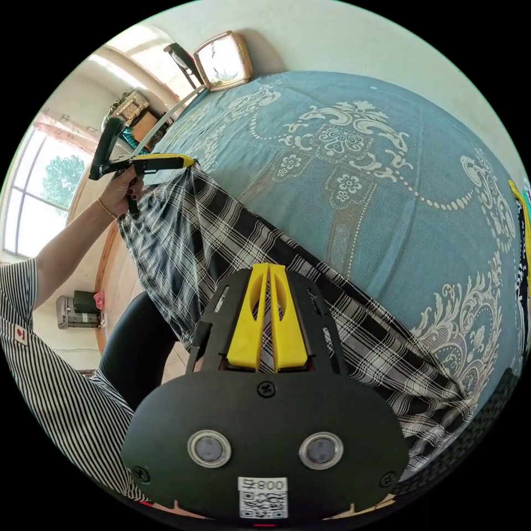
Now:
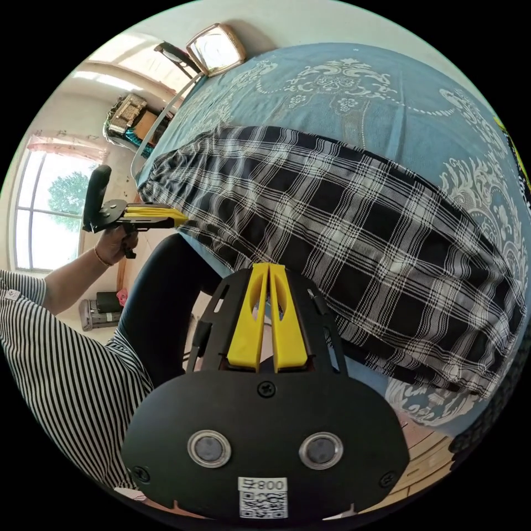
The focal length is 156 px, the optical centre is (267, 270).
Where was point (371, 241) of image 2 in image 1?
hidden
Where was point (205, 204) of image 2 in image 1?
[176, 283]
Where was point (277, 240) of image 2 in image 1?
hidden
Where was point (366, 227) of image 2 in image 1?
hidden
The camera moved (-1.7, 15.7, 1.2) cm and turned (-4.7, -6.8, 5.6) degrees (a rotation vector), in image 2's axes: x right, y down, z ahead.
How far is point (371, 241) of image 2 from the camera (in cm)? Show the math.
In image 1: hidden, so can't triangulate
Depth: about 15.7 cm
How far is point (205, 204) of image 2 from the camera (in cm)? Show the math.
In image 1: (176, 283)
Lens distortion: too large to triangulate
Depth: about 30.0 cm
